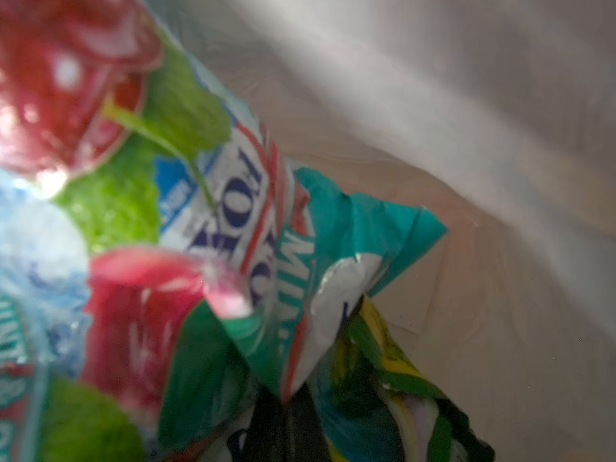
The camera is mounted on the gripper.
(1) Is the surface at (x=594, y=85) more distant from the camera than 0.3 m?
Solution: no
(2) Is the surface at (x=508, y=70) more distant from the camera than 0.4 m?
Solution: no
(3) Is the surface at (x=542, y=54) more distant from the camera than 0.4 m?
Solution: no
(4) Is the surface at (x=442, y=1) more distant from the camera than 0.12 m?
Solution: yes
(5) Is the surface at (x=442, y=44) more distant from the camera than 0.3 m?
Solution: no
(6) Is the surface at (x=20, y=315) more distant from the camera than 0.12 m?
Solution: no
